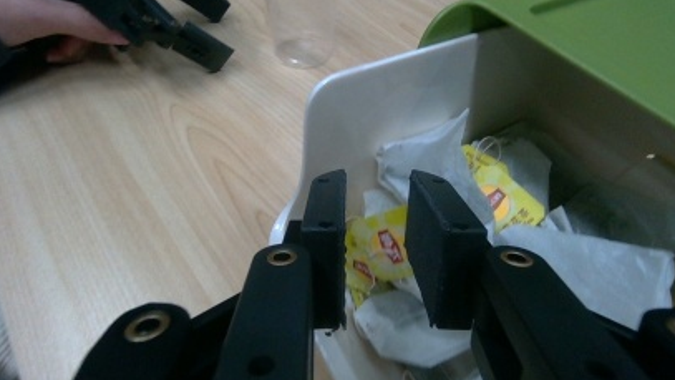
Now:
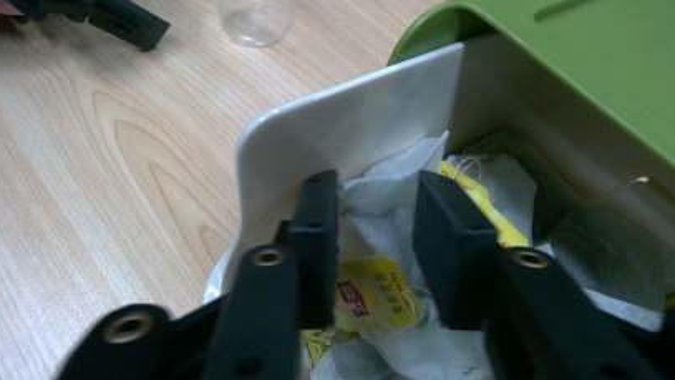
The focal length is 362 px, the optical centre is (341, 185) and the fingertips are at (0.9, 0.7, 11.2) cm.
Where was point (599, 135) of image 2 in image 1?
[608, 121]
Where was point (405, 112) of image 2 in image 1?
[432, 93]
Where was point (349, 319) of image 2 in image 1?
[386, 267]
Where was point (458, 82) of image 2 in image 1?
[476, 69]
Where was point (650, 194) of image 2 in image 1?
[657, 169]
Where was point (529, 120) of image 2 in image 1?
[544, 111]
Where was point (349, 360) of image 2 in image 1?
[386, 303]
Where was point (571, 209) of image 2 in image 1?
[584, 186]
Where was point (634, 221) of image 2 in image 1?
[642, 192]
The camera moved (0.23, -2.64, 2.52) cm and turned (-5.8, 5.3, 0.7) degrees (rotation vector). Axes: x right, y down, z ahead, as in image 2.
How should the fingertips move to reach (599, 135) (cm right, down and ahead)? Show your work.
Same point in image 1: (608, 121)
Lens distortion: small
Corrected for the turn = (608, 121) rotated by (5.8, -5.3, -0.7) degrees = (564, 85)
Shift in y = 85 - 135 = -50 px
Pixels from centre = 85 - 185 = -100 px
Depth = (focal length * move down - pixels from centre * move ahead) / shift = (362 * (-2.64) - (-100) * 2.52) / (-50) = (-955.68 - (-252)) / (-50) = -703.68 / (-50) = 14.1 cm
Right of the camera: about 10.2 cm
Down from the camera: about -2.0 cm
From the fingertips = (right, down, depth) - fingertips = (10.2, -2.0, 14.1) - (0.9, 0.7, 11.2) = (9.3, -2.7, 2.9) cm
Between the fingers? no
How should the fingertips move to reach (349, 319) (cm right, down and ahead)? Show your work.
Same point in image 1: (386, 267)
Lens distortion: small
Corrected for the turn = (386, 267) rotated by (5.8, -5.3, -0.7) degrees = (353, 228)
Shift in y = 228 - 319 = -91 px
Pixels from centre = 228 - 185 = 43 px
Depth = (focal length * move down - pixels from centre * move ahead) / shift = (362 * (-2.64) - 43 * 2.52) / (-91) = (-955.68 - 108.36) / (-91) = -1064.04 / (-91) = 11.7 cm
Right of the camera = (x - centre x) * depth / focal length = (349 - 341) * 11.7 / 362 = 0.3 cm
Down from the camera = (y - centre y) * depth / focal length = (319 - 185) * 11.7 / 362 = 4.3 cm
From the fingertips = (right, down, depth) - fingertips = (0.3, 4.3, 11.7) - (0.9, 0.7, 11.2) = (-0.6, 3.6, 0.5) cm
Between the fingers? no
